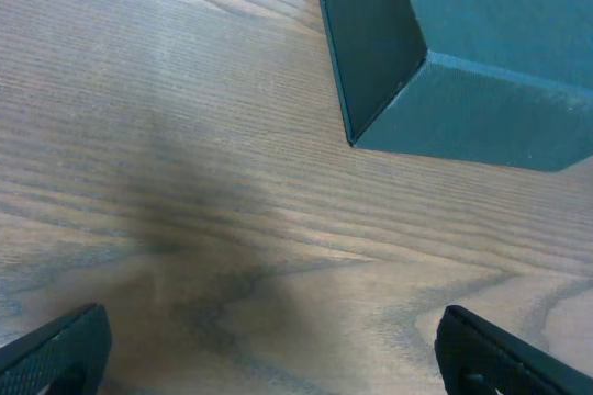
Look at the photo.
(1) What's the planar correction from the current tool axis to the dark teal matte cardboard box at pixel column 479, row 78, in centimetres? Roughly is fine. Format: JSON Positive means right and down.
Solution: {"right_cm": 11, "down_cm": -5}
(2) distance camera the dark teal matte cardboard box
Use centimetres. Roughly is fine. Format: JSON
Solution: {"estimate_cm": 19}
